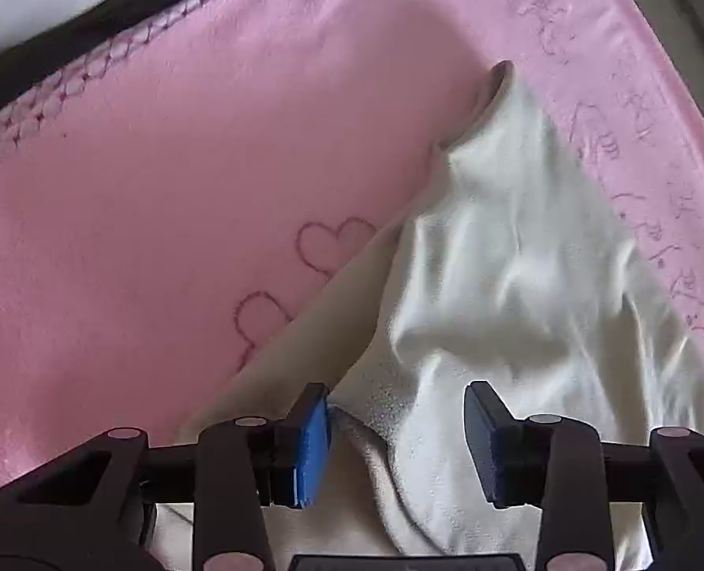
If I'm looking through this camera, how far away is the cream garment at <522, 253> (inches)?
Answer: The depth is 9.7 in.
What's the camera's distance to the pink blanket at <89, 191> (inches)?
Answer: It's about 6.1 in away.
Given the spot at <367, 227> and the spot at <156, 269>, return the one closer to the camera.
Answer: The spot at <156, 269> is closer.
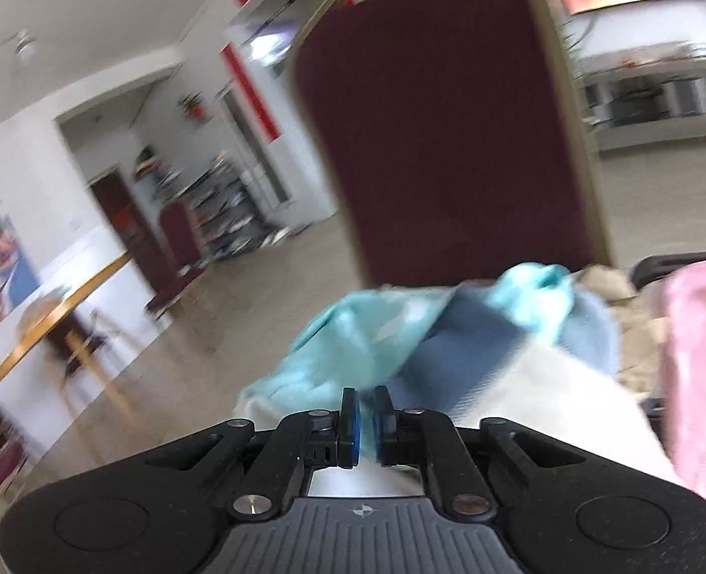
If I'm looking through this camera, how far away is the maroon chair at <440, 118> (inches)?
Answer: The depth is 14.5 in.
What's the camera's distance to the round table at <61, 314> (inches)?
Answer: It's about 49.4 in away.
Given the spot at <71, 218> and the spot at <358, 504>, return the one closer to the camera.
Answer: The spot at <358, 504> is closer.
